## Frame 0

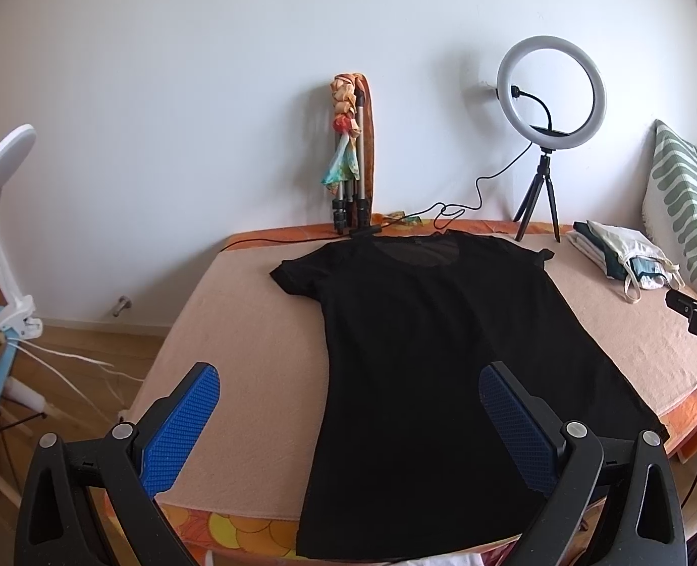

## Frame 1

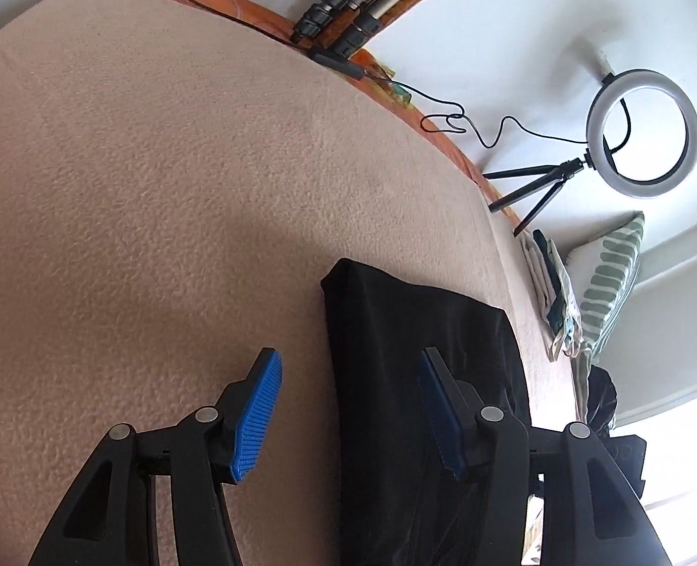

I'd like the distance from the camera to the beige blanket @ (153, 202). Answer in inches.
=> Approximately 4.7 in.
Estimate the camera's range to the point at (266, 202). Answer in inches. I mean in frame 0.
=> Approximately 26.9 in.
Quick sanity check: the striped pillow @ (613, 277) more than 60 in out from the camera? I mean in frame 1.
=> No.
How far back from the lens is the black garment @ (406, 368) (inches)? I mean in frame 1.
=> Approximately 6.7 in.
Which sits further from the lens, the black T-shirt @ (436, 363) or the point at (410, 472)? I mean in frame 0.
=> The black T-shirt @ (436, 363).
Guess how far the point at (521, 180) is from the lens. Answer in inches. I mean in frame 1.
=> Approximately 22.7 in.
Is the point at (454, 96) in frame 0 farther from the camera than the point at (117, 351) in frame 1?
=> Yes.
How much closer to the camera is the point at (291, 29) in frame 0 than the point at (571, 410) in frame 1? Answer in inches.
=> 3.7 in.
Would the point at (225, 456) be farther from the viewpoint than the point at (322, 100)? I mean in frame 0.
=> No.
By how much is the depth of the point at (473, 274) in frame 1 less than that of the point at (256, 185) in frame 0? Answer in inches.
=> 13.7 in.
